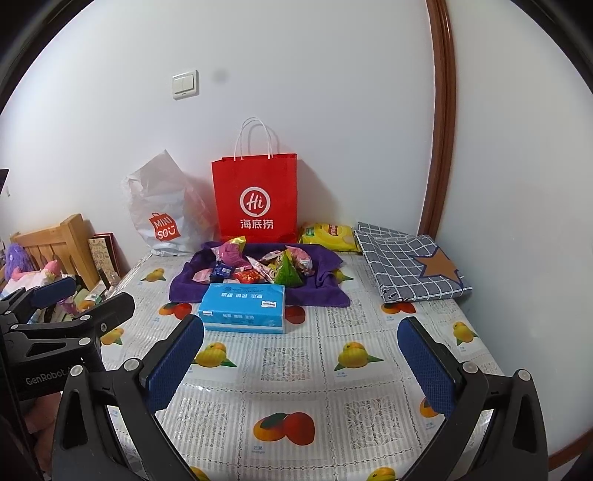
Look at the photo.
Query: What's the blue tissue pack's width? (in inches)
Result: 3.6
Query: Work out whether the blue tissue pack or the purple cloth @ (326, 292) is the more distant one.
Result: purple cloth
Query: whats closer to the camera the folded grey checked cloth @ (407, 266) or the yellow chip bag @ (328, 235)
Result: folded grey checked cloth
